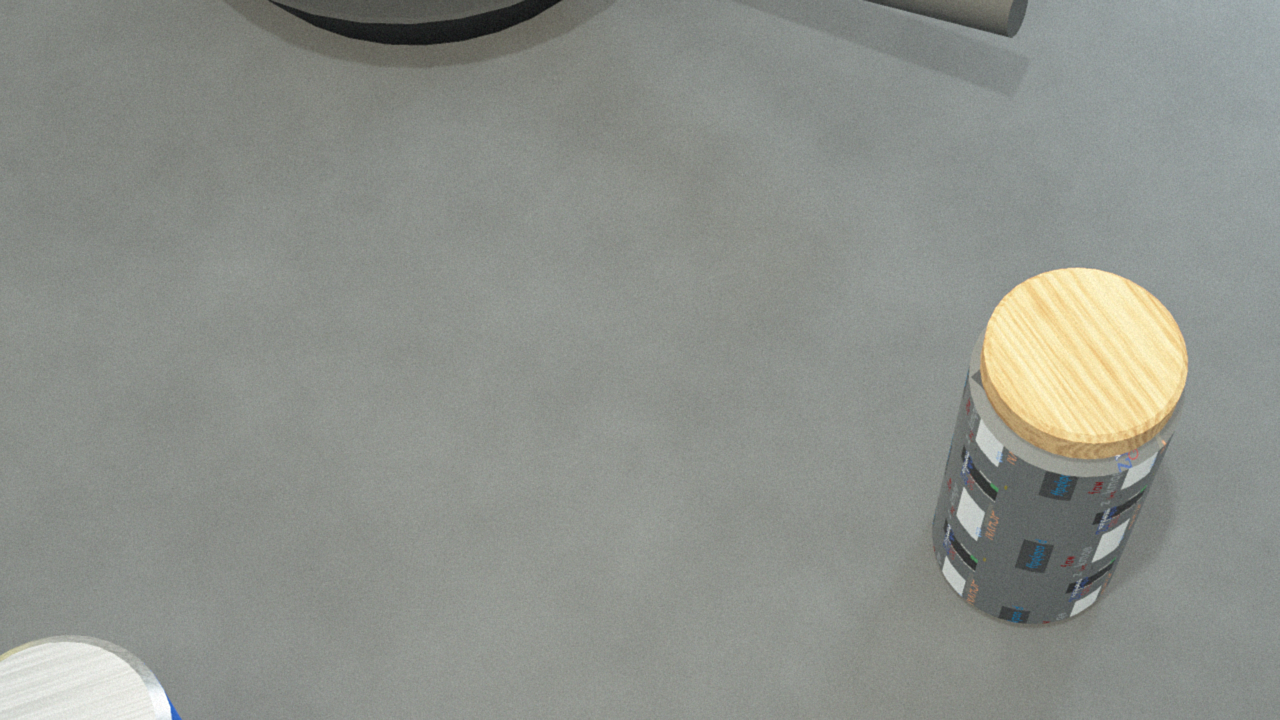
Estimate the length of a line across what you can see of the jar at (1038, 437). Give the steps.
Real span ≈ 6.8 cm
Edge pixels: (960, 404), (1150, 486)
Span in the image = √((1150 − 960)² + (486 − 404)²) = 207 px
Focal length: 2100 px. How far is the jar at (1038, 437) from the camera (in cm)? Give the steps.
Depth = focal length × real span ÷ span in the image = 2100 × 6.8 ÷ 207 = 69.0 cm
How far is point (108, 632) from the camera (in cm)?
79.0
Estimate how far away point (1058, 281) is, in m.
0.684
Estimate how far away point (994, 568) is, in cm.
74.7
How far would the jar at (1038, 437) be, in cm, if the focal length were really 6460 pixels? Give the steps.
Depth = focal length × real span ÷ span in the image = 6460 × 6.8 ÷ 207 = 212.2 cm
